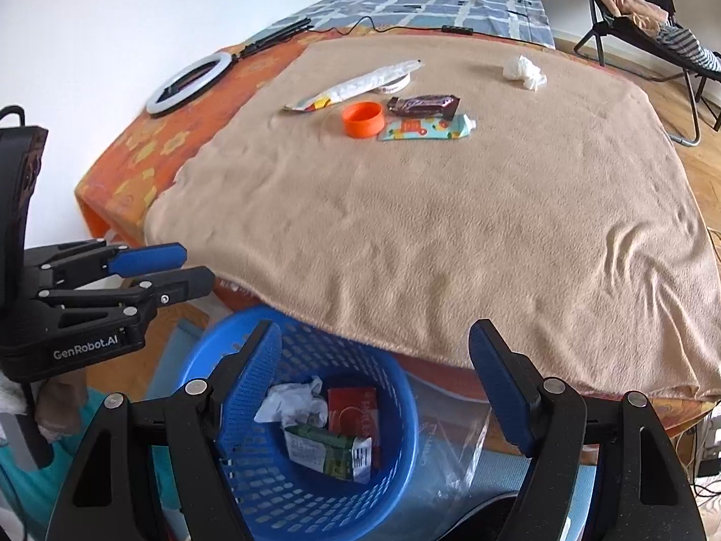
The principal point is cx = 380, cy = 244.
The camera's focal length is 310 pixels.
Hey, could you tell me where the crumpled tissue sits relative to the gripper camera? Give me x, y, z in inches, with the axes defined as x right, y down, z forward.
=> (7.9, -9.0, 13.5)
